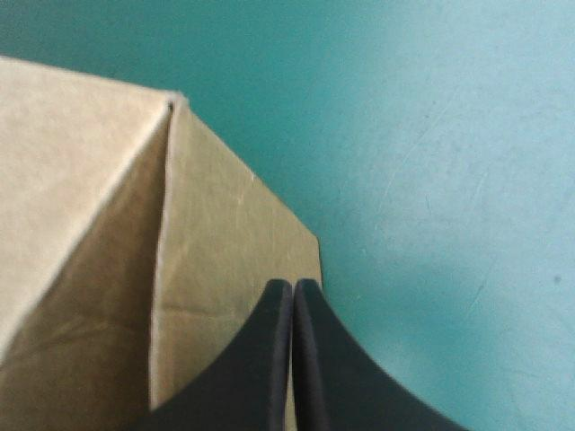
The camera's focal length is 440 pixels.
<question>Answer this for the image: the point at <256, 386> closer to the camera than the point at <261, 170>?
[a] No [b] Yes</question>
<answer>[b] Yes</answer>
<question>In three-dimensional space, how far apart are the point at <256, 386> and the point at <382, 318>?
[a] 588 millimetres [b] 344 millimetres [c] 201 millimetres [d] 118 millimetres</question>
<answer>[c] 201 millimetres</answer>
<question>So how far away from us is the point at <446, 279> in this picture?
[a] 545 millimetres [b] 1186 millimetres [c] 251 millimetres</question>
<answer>[c] 251 millimetres</answer>
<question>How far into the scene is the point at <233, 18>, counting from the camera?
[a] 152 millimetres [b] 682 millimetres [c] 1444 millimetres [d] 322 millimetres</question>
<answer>[d] 322 millimetres</answer>
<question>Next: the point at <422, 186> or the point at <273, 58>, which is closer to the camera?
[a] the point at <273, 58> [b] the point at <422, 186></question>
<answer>[b] the point at <422, 186></answer>
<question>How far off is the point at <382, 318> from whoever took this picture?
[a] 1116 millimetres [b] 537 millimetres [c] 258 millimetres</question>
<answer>[c] 258 millimetres</answer>
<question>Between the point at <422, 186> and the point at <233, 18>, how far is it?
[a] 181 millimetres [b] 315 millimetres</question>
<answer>[a] 181 millimetres</answer>
